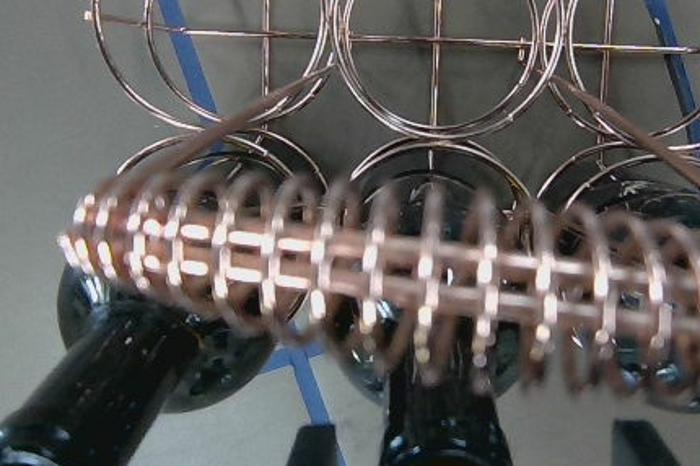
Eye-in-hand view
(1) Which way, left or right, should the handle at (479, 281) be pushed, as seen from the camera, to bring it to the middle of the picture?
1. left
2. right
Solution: 1. left
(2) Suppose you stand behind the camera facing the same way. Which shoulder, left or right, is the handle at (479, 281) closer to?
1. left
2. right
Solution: 2. right
